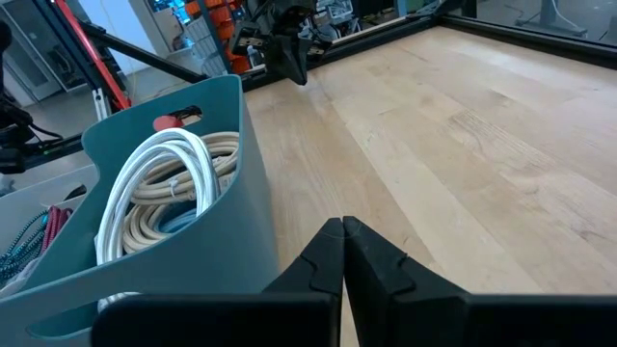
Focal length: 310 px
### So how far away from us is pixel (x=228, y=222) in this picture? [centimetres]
16.4 cm

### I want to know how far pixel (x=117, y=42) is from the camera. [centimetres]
61.0 cm

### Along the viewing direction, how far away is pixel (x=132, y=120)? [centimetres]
36.9 cm

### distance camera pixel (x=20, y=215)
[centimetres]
35.1 cm

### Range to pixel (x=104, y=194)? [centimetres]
31.9 cm

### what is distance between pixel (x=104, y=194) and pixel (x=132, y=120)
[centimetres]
9.7 cm

